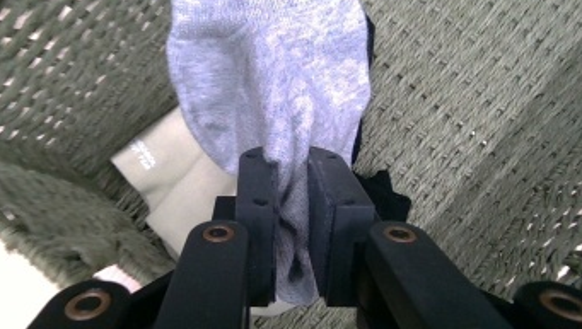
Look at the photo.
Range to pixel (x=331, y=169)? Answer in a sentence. The z-distance from the camera to pixel (x=331, y=169) is 10.2 cm.
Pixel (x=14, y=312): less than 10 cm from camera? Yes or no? no
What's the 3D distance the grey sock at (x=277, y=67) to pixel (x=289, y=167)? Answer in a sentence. Measured point to point, the grey sock at (x=277, y=67) and pixel (x=289, y=167) are 3.3 cm apart.
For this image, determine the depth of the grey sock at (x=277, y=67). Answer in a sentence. In this image, the depth of the grey sock at (x=277, y=67) is roughly 11.9 cm.
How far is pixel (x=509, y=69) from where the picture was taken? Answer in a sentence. In camera coordinates, pixel (x=509, y=69) has a depth of 25.3 cm.
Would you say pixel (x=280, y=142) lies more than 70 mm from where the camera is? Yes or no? yes
